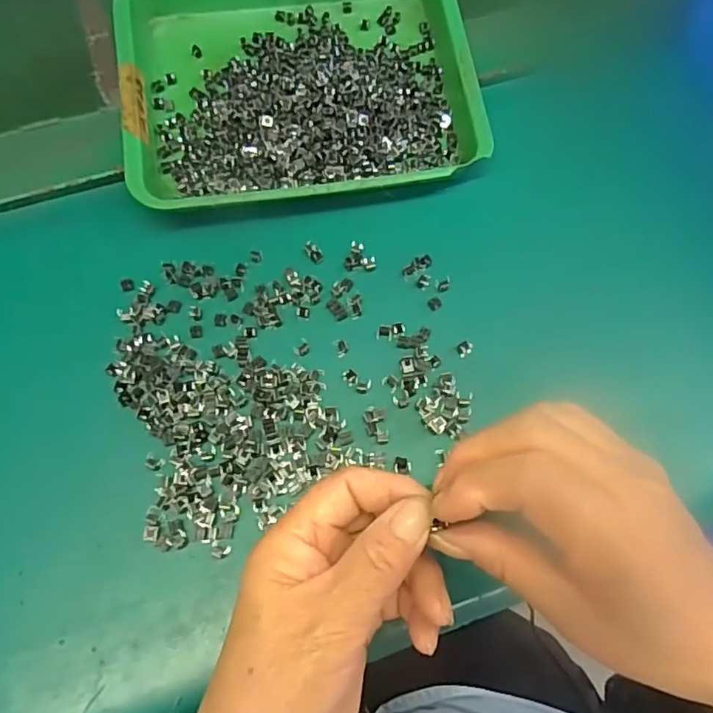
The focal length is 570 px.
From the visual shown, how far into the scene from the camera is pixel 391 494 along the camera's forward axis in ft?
0.746

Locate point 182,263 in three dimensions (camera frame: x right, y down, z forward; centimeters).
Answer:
(-10.1, -5.4, 33.5)

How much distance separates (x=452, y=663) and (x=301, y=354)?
1.140 feet

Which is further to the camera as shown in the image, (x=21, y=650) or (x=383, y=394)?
(x=21, y=650)

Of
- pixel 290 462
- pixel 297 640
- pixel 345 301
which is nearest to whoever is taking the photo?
pixel 297 640

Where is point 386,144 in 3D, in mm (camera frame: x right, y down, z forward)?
(19, -131, 355)

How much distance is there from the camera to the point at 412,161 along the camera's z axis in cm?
35.7

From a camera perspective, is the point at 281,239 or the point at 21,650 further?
the point at 21,650

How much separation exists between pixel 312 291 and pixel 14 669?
2.621ft

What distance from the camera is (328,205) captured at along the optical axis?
0.338 m

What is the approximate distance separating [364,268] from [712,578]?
8.73 inches

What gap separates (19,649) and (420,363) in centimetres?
80.4

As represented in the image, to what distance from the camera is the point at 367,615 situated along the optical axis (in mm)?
201

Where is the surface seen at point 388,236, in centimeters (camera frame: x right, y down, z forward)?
(1.9, -7.1, 33.9)

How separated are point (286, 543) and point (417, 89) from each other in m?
0.293

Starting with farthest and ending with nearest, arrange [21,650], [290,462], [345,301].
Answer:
[21,650], [345,301], [290,462]

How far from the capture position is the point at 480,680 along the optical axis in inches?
19.47

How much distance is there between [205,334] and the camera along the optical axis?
1.051 feet

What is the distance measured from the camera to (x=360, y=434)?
29.7cm

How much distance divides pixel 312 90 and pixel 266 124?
0.037 meters

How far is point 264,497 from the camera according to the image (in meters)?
0.284

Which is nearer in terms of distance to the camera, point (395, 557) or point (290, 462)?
point (395, 557)

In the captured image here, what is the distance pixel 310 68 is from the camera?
1.201 feet
